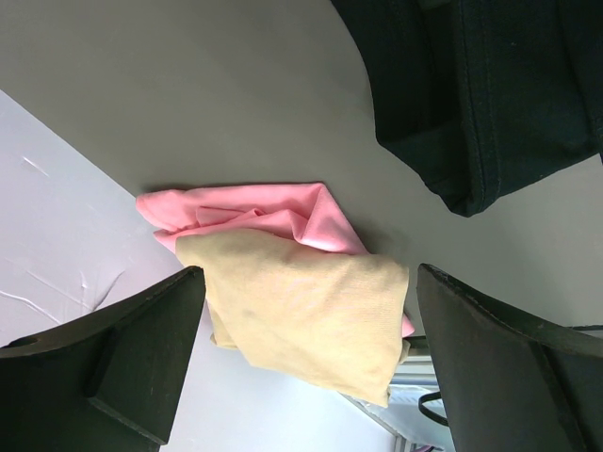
Comparing the spot at 573,149 and the pink t-shirt @ 255,212, the more distant object is the pink t-shirt @ 255,212.
Comparing how far the spot at 153,104 and the spot at 285,95 are from the camera, the farther is the spot at 153,104.
The crumpled tan t-shirt @ 301,315 appears at a camera distance of 27.1 centimeters.
The camera is separated from the spot at 79,57 by 23.6 centimeters.
In the comparison between the spot at 540,61 and the spot at 550,287, the closer to the camera is the spot at 540,61.
The spot at 118,345 lies at roughly 8.4 centimeters from the camera.
The spot at 550,287 and the crumpled tan t-shirt @ 301,315 are 17.6 centimeters apart.
